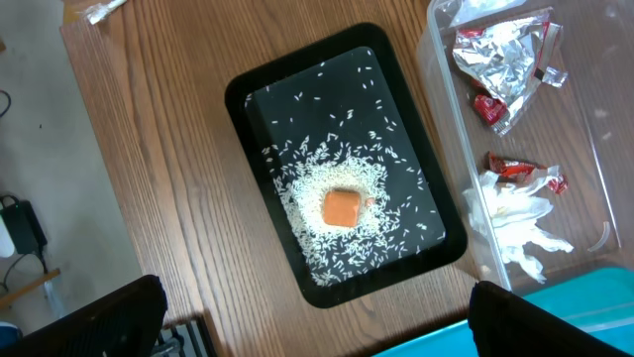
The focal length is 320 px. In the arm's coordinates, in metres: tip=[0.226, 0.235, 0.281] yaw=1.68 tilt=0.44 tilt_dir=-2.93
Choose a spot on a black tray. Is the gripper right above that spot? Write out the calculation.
Black tray: pixel (259, 130)
Where the gripper would land: (327, 206)
Offset right in the picture ≈ -0.083 m
Offset up in the picture ≈ 0.087 m
Picture right, in the arm's axes = (cos(yaw), sin(yaw)) = (cos(1.68), sin(1.68)) = (-0.109, 0.994)
Picture up, in the arm's axes = (-sin(yaw), cos(yaw)) = (-0.994, -0.109)
Move = offset right × picture right + offset up × picture up = -0.083 × (-0.109, 0.994) + 0.087 × (-0.994, -0.109) = (-0.077, -0.092) m
Goal = tip + move = (0.226, 0.235) + (-0.077, -0.092) = (0.149, 0.143) m
Distance to move = √((-0.077)² + (-0.092)²) = 0.120 m
Lined up (within 0.02 m)? 0.120 ≥ 0.02, so no
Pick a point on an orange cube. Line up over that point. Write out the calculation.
Orange cube: pixel (342, 203)
Where the gripper would land: (327, 206)
Offset right in the picture ≈ 0.016 m
Offset up in the picture ≈ 0.003 m
Picture right, in the arm's axes = (cos(yaw), sin(yaw)) = (cos(1.68), sin(1.68)) = (-0.109, 0.994)
Picture up, in the arm's axes = (-sin(yaw), cos(yaw)) = (-0.994, -0.109)
Move = offset right × picture right + offset up × picture up = 0.016 × (-0.109, 0.994) + 0.003 × (-0.994, -0.109) = (-0.005, 0.016) m
Goal = tip + move = (0.226, 0.235) + (-0.005, 0.016) = (0.221, 0.251) m
Distance to move = √((-0.005)² + 0.016²) = 0.017 m
Lined up before the move (within 0.02 m)? 0.017 < 0.02, so yes
